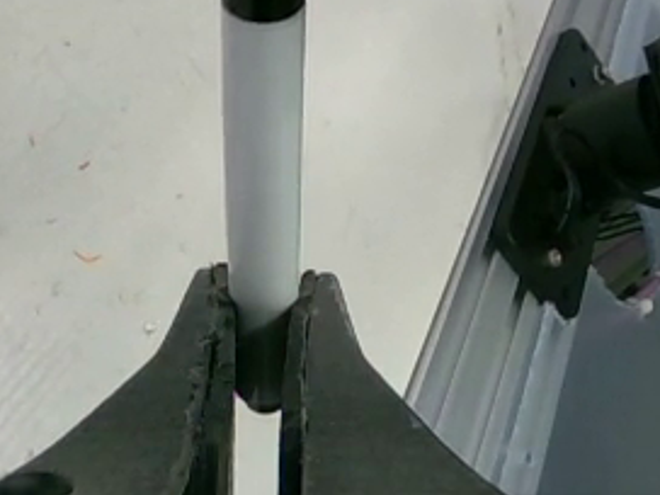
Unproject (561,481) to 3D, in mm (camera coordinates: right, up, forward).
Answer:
(113, -113, 476)

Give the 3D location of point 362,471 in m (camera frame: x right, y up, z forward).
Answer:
(0.003, -0.017, 0.077)

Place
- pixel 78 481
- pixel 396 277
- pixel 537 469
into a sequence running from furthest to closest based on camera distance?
pixel 537 469 > pixel 396 277 > pixel 78 481

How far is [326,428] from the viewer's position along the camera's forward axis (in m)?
0.09

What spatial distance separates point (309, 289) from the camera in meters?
0.13

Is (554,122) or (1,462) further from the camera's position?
(554,122)

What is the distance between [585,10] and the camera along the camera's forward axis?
2.089 ft

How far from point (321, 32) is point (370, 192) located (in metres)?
0.08

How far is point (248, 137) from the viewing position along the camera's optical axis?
0.340 ft

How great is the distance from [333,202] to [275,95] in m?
0.30

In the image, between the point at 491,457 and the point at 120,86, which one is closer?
the point at 120,86

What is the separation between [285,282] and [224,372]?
20mm

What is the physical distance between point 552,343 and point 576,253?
0.06 metres

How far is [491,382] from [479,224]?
0.08 meters

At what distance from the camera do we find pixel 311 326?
0.380 ft

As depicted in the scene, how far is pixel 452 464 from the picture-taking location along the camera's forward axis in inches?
3.09

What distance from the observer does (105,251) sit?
1.035ft

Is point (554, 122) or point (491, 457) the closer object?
point (491, 457)

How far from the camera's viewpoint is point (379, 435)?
8.5 cm

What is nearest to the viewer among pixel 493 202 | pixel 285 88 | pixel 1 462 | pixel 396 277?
pixel 285 88

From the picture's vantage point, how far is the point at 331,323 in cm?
11.8

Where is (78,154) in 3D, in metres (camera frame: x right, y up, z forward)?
(-0.084, 0.031, 0.316)

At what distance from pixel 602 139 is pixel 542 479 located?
7.00 inches
